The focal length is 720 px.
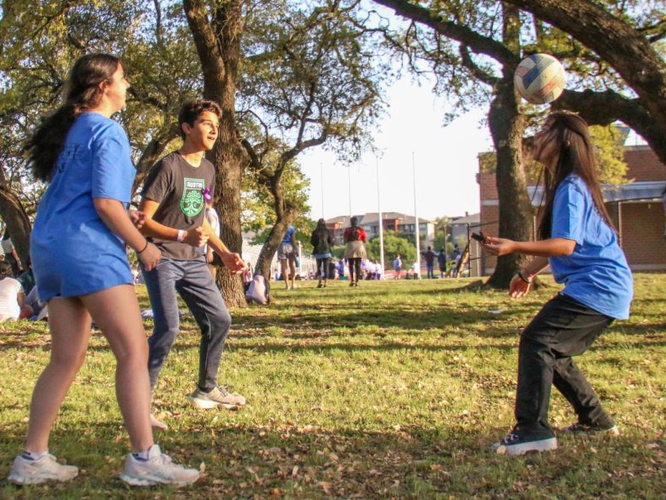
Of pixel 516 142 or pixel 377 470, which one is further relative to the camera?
pixel 516 142

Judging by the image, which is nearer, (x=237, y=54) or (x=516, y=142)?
(x=237, y=54)

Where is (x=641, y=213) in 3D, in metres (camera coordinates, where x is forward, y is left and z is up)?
(34.25, -14.47, 1.72)

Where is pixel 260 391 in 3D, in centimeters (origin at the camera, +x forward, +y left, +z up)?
(548, 55, -107)

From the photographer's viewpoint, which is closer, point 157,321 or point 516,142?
point 157,321

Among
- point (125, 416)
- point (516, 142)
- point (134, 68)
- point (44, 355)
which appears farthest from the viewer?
point (134, 68)

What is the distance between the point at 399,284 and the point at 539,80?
12.8m

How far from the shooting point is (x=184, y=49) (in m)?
17.8

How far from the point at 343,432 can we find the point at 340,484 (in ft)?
3.02

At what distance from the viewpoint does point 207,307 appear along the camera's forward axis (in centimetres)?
472

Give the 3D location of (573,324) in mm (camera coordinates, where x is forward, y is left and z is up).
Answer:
(3876, -1282, -396)

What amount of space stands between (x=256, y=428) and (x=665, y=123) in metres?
5.74

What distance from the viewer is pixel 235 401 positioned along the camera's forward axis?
5.01m

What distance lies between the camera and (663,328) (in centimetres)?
836

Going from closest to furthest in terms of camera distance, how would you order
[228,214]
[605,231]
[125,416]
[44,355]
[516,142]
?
[125,416]
[605,231]
[44,355]
[228,214]
[516,142]

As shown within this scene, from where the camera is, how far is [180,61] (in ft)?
59.0

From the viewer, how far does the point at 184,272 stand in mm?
4522

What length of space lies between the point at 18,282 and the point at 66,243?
832 centimetres

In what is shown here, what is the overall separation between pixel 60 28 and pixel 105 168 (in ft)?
35.4

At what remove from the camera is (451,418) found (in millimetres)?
4675

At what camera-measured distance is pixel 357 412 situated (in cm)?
485

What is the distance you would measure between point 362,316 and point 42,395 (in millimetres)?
7270

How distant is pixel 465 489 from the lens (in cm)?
334
